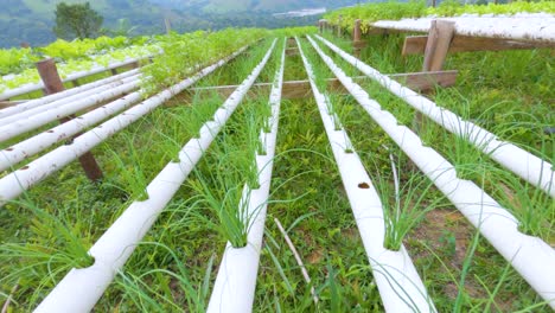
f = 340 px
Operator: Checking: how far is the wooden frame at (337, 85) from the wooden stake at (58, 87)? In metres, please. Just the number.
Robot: 1.78
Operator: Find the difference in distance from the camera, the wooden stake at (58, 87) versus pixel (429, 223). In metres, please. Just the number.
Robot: 0.90
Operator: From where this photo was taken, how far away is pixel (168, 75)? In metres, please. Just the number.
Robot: 2.00
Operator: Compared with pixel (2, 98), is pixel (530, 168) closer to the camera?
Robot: yes
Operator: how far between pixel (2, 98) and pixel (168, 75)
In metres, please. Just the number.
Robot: 1.22
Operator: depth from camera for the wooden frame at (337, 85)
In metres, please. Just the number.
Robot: 2.13
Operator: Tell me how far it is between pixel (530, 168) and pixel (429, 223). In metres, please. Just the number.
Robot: 0.39
